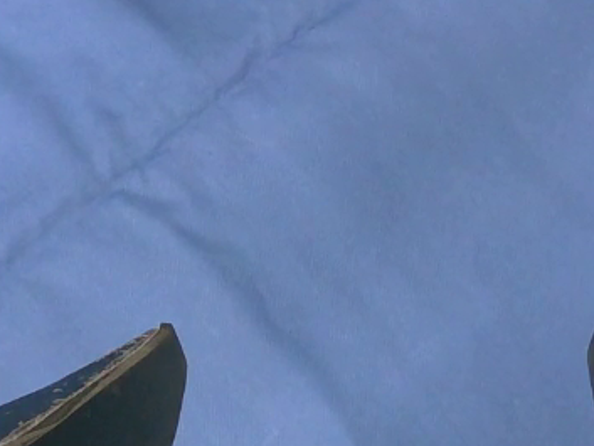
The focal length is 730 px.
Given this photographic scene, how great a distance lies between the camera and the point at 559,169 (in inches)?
11.43

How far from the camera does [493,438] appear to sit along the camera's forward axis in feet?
0.894

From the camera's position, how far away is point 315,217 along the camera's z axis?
0.971 feet

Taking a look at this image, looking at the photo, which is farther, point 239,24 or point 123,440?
point 239,24

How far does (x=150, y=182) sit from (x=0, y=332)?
0.269 feet

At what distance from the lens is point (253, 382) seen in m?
0.286

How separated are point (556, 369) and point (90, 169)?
0.668 feet

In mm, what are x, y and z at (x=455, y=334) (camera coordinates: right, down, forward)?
(63, 44, 282)

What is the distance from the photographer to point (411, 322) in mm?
284

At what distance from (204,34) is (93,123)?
0.059 meters

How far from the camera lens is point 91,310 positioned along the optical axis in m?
0.297

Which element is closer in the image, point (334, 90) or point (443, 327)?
point (443, 327)

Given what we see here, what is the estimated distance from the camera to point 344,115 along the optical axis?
303mm

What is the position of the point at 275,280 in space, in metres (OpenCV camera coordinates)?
(-0.008, 0.023, 0.293)

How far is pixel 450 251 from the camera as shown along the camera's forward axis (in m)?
0.288

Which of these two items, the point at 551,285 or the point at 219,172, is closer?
the point at 551,285

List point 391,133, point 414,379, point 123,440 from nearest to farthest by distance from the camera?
point 123,440
point 414,379
point 391,133

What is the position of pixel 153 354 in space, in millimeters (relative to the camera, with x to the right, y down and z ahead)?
(-25, 24, 133)

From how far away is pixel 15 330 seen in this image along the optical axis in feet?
0.980

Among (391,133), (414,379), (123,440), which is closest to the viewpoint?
(123,440)

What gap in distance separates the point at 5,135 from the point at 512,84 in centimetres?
20.9

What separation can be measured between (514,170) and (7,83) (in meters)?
0.211

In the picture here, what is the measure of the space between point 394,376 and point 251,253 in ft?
0.246
